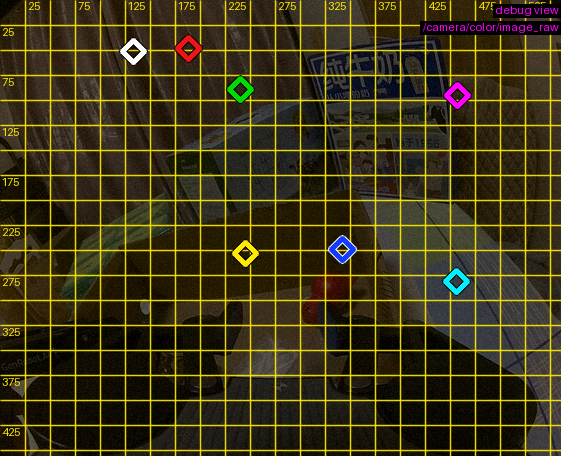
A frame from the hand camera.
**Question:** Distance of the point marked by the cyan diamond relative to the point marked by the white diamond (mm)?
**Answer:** about 1527 millimeters

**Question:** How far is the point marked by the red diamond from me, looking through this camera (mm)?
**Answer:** about 967 millimeters

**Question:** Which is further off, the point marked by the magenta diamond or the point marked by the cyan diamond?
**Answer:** the point marked by the magenta diamond

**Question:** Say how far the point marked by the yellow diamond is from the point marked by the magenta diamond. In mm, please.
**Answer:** about 518 millimeters

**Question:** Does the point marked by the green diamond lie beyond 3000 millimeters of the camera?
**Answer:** no

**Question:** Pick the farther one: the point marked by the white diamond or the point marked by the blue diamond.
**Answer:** the point marked by the white diamond

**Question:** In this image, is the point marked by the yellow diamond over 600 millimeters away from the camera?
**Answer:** no

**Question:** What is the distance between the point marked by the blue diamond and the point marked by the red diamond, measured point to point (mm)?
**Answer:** about 1274 millimeters

